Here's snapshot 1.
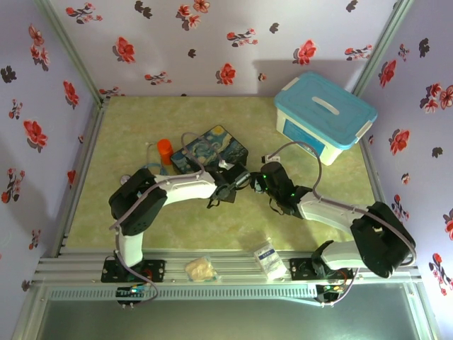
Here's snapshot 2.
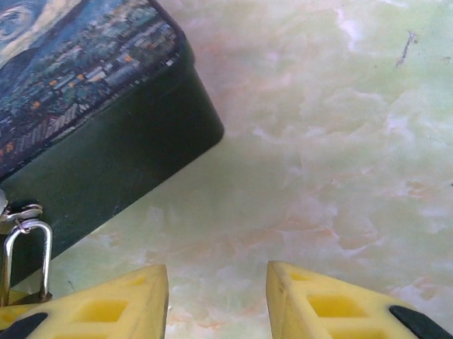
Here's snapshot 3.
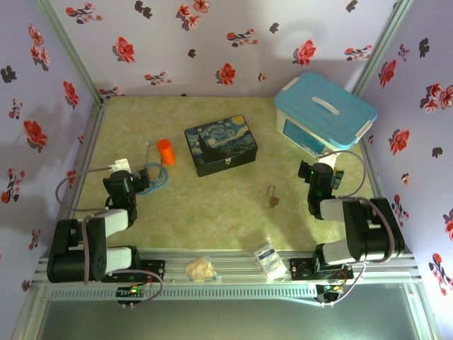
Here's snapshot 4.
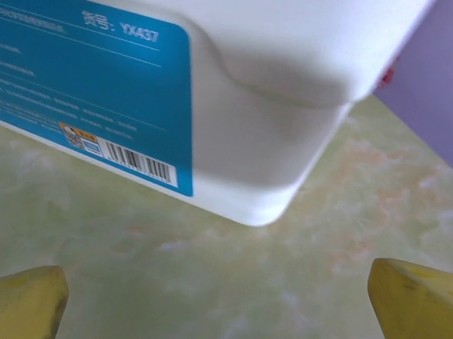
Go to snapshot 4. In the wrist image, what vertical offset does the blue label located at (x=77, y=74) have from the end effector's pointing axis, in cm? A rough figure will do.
5 cm up in the wrist view.

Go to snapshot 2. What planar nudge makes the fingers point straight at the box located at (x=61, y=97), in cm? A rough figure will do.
You'd go 7 cm left and 4 cm up.

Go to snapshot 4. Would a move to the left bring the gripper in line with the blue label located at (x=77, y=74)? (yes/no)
Yes

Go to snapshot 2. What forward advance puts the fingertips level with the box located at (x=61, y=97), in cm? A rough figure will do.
Something like 7 cm.

